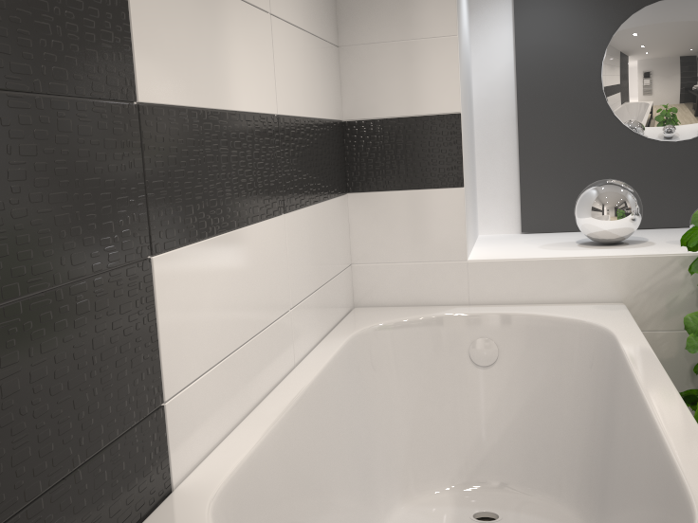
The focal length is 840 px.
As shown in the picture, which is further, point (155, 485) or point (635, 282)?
point (635, 282)

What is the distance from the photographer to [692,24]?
3.67 meters

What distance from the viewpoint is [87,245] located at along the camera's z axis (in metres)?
1.31

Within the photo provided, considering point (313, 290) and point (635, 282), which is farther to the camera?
point (635, 282)

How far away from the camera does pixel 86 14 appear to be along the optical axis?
1.33 m

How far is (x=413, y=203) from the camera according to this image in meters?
3.23

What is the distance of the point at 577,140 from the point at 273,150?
2.00 m

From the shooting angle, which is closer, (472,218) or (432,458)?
(432,458)

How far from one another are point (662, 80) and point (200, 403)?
9.17 ft

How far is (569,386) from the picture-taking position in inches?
115

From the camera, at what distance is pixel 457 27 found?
3.11 meters

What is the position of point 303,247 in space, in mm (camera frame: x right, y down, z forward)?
(-140, -43, 2607)

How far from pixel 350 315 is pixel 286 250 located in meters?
0.79

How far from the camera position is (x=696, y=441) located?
67.2 inches

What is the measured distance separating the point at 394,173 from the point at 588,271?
0.81 meters

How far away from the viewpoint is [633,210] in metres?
3.30

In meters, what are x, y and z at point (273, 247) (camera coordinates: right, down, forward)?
(-0.21, -0.04, 2.29)

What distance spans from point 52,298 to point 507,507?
2138mm

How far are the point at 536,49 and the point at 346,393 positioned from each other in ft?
6.60

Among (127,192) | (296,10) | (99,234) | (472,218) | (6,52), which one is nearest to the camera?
(6,52)

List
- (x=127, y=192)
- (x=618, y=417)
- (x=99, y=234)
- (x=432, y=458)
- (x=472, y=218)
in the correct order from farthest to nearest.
(x=472, y=218) → (x=432, y=458) → (x=618, y=417) → (x=127, y=192) → (x=99, y=234)

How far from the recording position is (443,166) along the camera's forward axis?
10.5ft

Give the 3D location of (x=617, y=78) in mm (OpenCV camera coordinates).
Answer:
(1192, -814, 3768)
